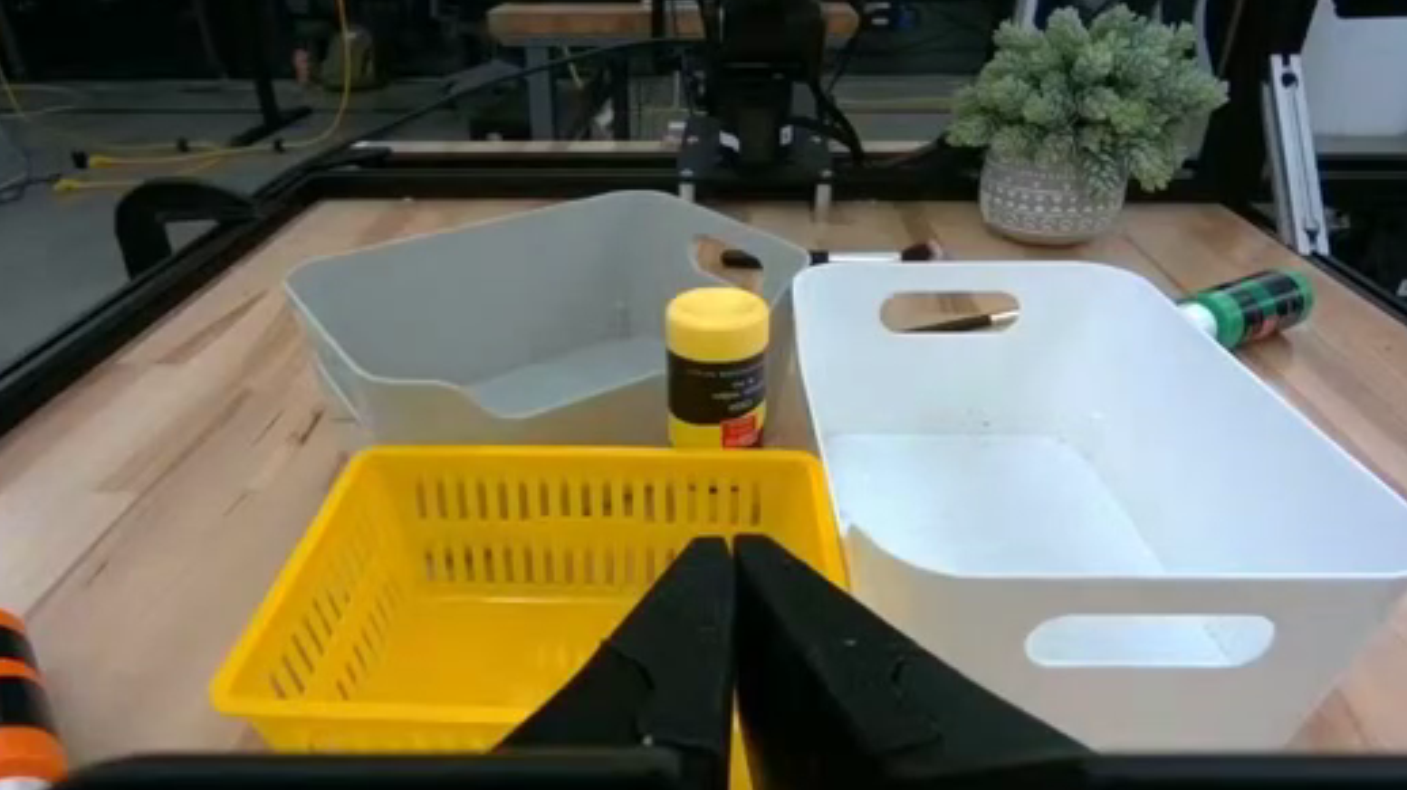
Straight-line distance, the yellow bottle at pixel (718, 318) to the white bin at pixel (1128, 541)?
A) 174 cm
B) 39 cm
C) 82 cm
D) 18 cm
D) 18 cm
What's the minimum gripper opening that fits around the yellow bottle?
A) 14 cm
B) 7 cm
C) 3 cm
C) 3 cm
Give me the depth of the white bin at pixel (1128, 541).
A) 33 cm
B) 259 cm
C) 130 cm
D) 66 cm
A) 33 cm
